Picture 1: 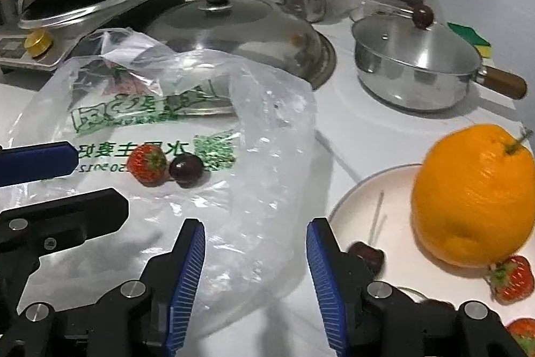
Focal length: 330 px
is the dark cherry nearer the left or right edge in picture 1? left
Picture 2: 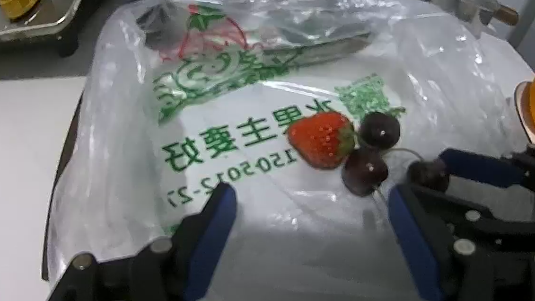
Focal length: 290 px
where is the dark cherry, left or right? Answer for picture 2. right
